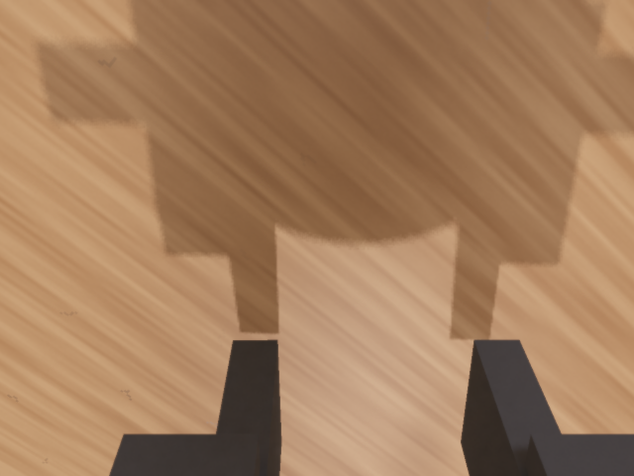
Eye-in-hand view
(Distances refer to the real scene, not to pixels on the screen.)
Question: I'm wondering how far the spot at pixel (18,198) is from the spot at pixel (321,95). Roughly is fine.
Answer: Around 6 cm.

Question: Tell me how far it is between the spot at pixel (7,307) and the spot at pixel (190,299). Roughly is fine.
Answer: They're about 4 cm apart.

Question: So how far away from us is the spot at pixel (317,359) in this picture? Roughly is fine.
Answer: About 14 cm from the camera.

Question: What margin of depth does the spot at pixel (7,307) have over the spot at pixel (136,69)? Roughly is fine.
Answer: I'd say 2 cm.

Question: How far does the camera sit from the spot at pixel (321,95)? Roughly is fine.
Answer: Roughly 11 cm.

